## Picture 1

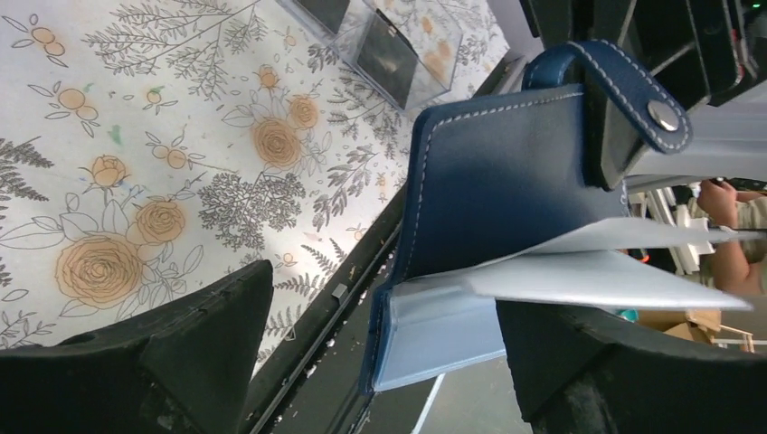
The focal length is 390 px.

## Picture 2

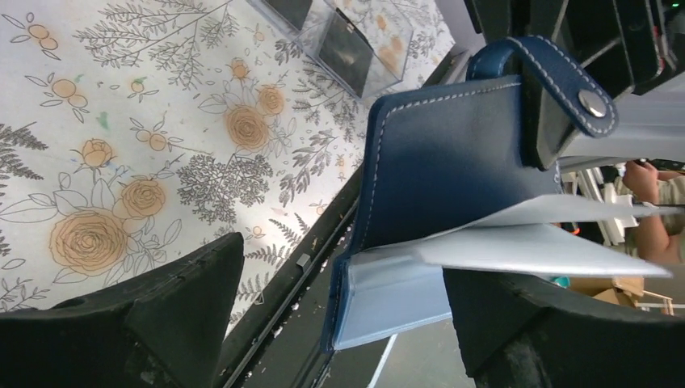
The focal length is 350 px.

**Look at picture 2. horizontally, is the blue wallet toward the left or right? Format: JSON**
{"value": "right"}

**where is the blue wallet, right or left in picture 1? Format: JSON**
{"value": "right"}

